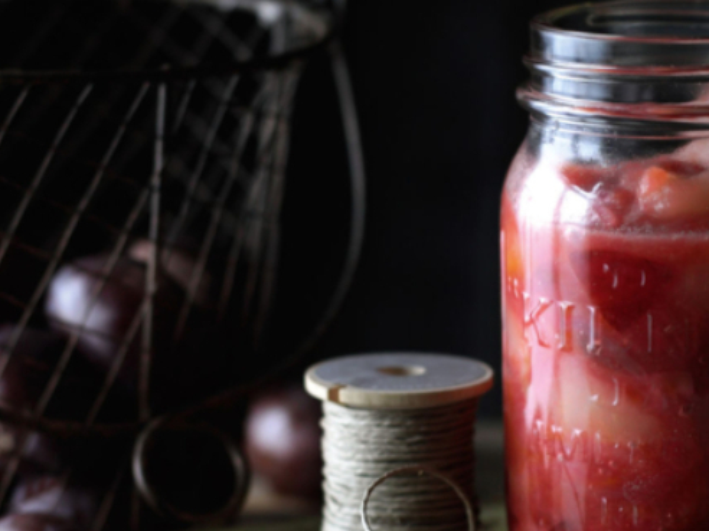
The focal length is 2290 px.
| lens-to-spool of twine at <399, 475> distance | 0.631m |
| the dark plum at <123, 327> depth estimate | 0.669m |
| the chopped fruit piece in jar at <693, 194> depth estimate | 0.577m |
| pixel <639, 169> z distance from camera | 0.588m |
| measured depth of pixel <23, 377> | 0.662m |
